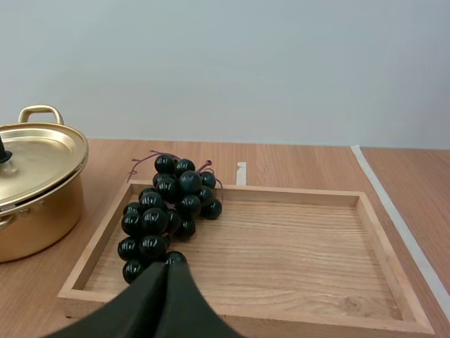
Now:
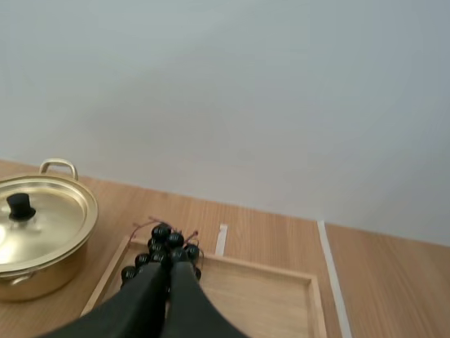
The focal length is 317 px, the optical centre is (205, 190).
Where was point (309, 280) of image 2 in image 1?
[356, 197]
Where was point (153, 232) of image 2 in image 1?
[157, 163]
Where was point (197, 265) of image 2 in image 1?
[216, 198]
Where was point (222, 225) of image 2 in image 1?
[239, 163]
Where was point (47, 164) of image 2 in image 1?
[27, 112]
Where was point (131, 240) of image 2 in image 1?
[134, 181]
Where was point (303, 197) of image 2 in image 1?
[330, 117]
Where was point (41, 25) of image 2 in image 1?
out of view
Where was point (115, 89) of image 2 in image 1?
[93, 20]
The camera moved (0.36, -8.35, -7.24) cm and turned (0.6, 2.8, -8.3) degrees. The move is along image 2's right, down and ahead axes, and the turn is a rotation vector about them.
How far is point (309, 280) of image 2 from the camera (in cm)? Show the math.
Match in image 1: (356, 197)
Lens distortion: small
With the camera's turn undone = (356, 197) rotated by (-0.6, -2.8, 8.3) degrees = (335, 220)
Parallax in y = 220 - 280 = -60 px
Pixels from centre = 220 - 190 = 30 px
Depth = (focal length * move down - pixels from centre * move ahead) / parallax = (317 * (-8.35) - 30 * (-7.24)) / (-60) = (-2646.95 - (-217.2)) / (-60) = -2429.75 / (-60) = 40.5 cm
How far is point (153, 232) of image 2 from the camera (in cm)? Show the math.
Match in image 1: (157, 163)
Lens distortion: small
With the camera's turn undone = (157, 163) rotated by (-0.6, -2.8, 8.3) degrees = (145, 158)
Parallax in y = 158 - 232 = -74 px
Pixels from centre = 158 - 190 = -32 px
Depth = (focal length * move down - pixels from centre * move ahead) / parallax = (317 * (-8.35) - (-32) * (-7.24)) / (-74) = (-2646.95 - 231.68) / (-74) = -2878.63 / (-74) = 38.9 cm
